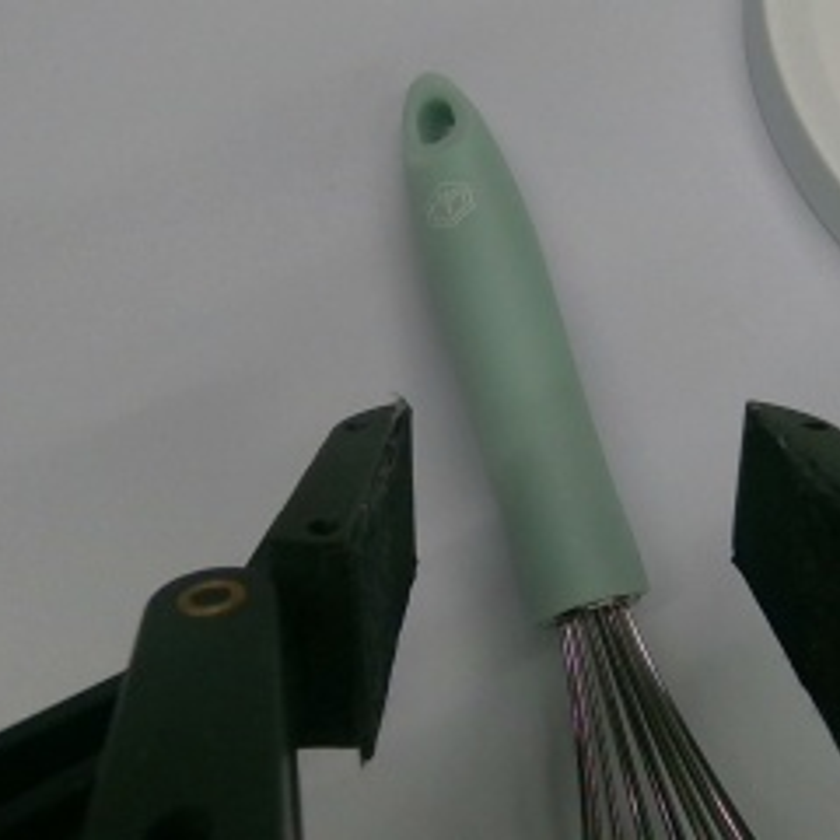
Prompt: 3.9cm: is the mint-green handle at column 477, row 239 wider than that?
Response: nope

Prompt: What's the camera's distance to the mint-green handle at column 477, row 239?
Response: 15.2cm.

